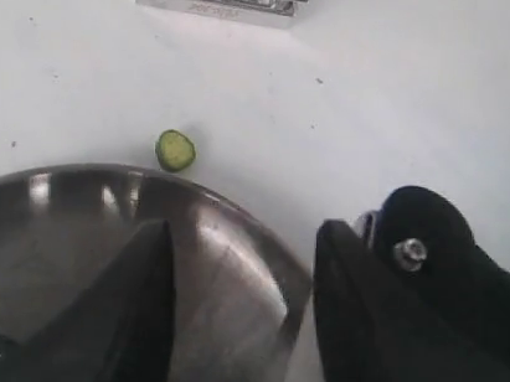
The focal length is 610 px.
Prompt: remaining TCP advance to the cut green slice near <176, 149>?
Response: 7.3 inches

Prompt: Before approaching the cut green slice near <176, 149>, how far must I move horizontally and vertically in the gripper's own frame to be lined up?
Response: 1.3 inches left and 2.4 inches down

